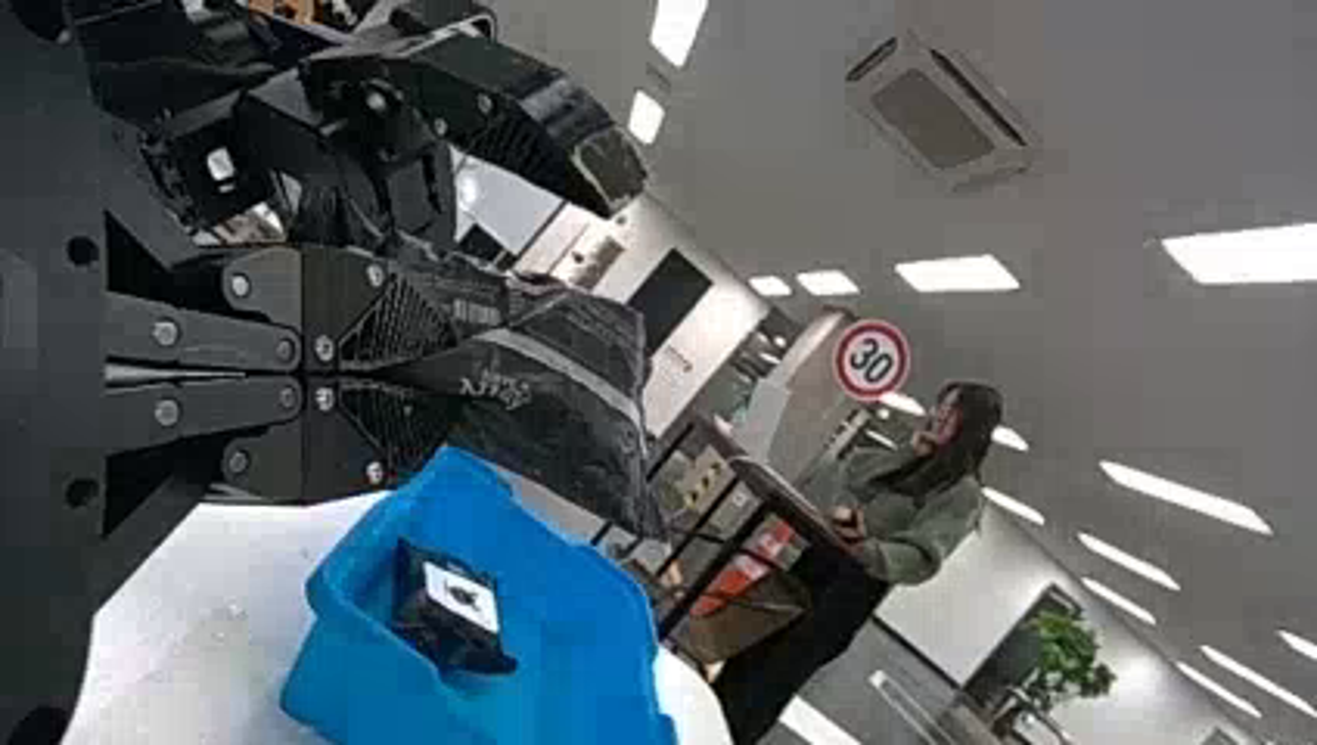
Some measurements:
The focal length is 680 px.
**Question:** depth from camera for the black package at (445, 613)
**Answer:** 43.4 cm.

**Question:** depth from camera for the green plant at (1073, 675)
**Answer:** 643.2 cm.

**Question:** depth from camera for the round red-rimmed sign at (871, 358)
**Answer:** 395.3 cm.

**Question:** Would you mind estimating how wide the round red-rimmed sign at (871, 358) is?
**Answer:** 44.5 cm.

